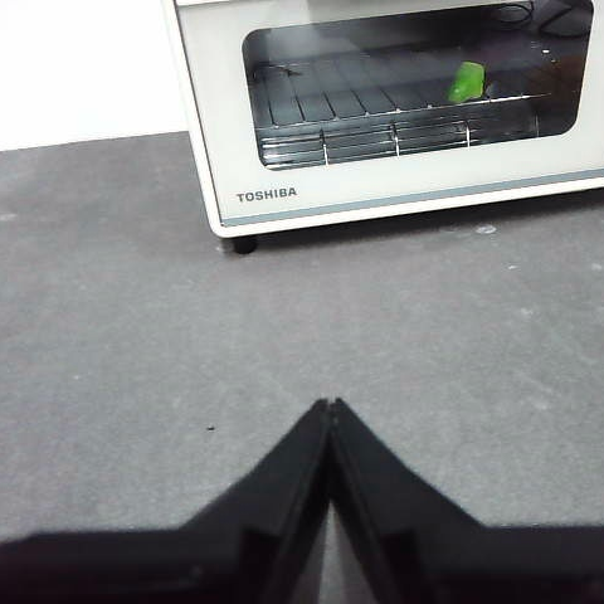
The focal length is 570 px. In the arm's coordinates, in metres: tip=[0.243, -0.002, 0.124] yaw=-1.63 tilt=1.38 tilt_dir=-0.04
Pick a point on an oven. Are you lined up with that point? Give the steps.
Oven: pixel (383, 118)
Spot straight below the gripper: below the picture
Offset right in the picture ≈ 0.034 m
Offset up in the picture ≈ 0.304 m
Picture right, in the arm's axes = (cos(yaw), sin(yaw)) = (cos(-1.63), sin(-1.63)) = (-0.059, -0.998)
Picture up, in the arm's axes = (-sin(yaw), cos(yaw)) = (0.998, -0.059)
Move = offset right · picture right + offset up · picture up = 0.034 · (-0.059, -0.998) + 0.304 · (0.998, -0.059) = (0.301, -0.052) m
New position = tip + move = (0.243, -0.002) + (0.301, -0.052) = (0.544, -0.054) m
Length of the move = √(0.301² + (-0.052)²) = 0.305 m
Lined up (within 0.02 m)? 0.305 ≥ 0.02, so no
